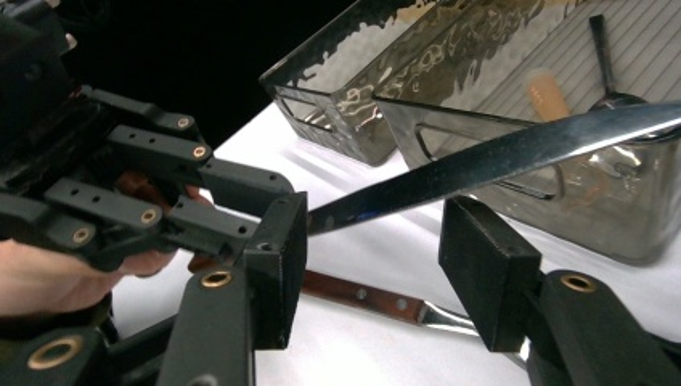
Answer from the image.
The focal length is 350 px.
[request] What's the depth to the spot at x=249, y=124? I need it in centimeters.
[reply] 51.1 centimeters
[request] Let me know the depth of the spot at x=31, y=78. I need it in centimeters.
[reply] 13.3 centimeters
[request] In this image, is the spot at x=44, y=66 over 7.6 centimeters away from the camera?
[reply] yes
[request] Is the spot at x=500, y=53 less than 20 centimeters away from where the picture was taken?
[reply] no
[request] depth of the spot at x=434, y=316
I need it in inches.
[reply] 7.1 inches
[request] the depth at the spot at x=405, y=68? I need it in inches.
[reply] 9.7 inches
